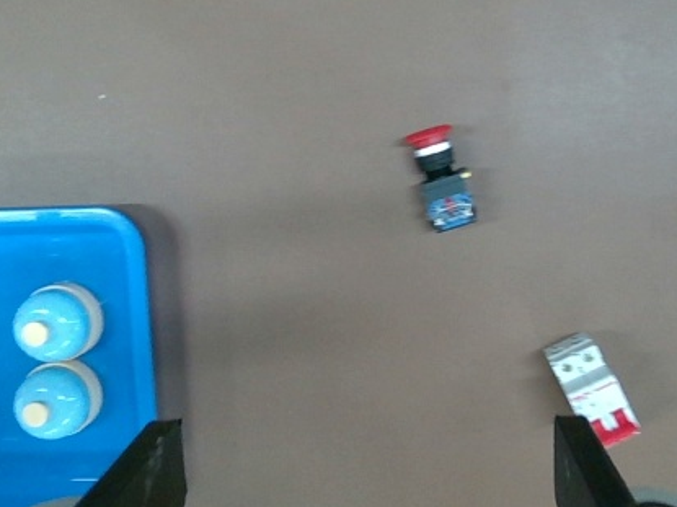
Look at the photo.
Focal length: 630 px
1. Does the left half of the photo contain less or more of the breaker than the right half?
less
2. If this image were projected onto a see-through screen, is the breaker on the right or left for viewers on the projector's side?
right
